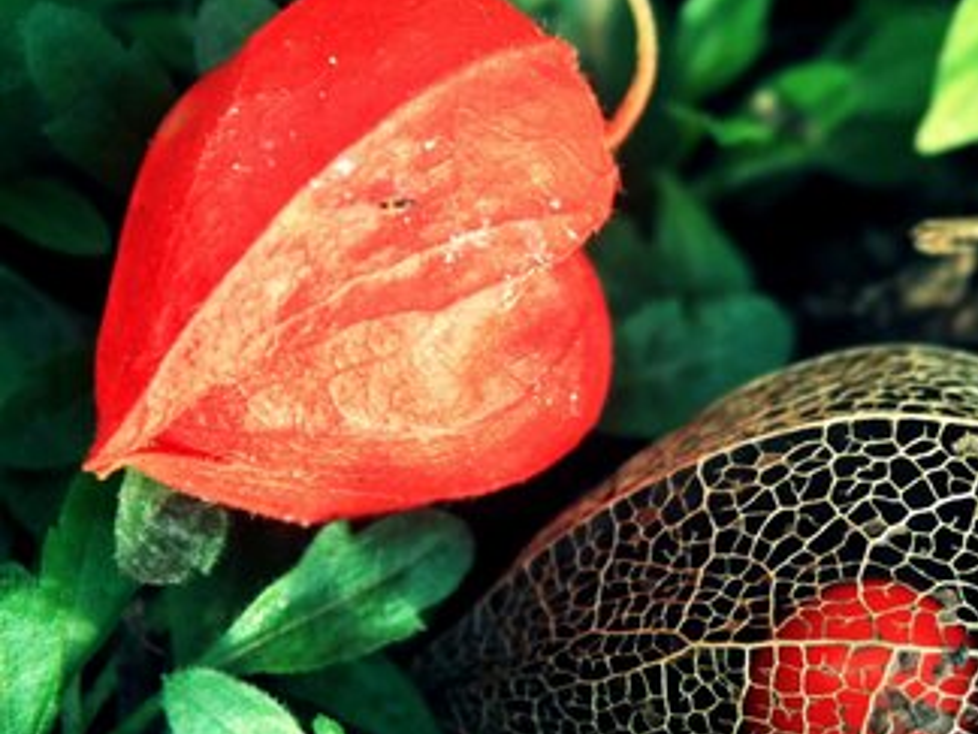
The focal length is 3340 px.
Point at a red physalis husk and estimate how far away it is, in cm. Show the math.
Location: (366, 261)
Endpoints: (203, 496), (523, 19)
Span in the image = √((523 - 203)² + (496 - 19)²) = 574 px
Actual span ≈ 3.7 cm
Distance = focal length × actual span / span in the image = 3340 × 3.7 / 574 = 21.5 cm
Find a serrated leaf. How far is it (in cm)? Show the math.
Location: (348, 596)
Endpoints: (200, 666), (469, 533)
Span in the image = √((469 - 200)² + (666 - 533)²) = 300 px
Actual span ≈ 2.1 cm
Distance = focal length × actual span / span in the image = 3340 × 2.1 / 300 = 23.4 cm
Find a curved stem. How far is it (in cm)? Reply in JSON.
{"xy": [641, 28], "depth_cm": 23.2}
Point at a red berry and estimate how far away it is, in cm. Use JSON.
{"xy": [861, 708], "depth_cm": 22.1}
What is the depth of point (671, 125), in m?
0.27
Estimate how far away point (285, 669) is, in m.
0.23
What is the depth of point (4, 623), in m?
0.22
